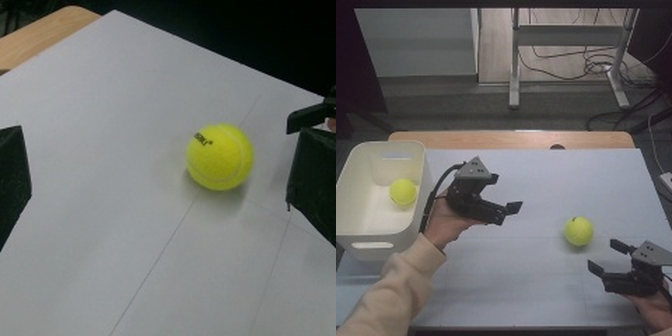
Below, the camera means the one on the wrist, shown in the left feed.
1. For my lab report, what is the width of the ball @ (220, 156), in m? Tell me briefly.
The real-world width of the ball @ (220, 156) is close to 0.064 m.
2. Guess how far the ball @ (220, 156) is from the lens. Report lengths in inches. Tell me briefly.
The ball @ (220, 156) appears at a camera distance of 11.1 in.
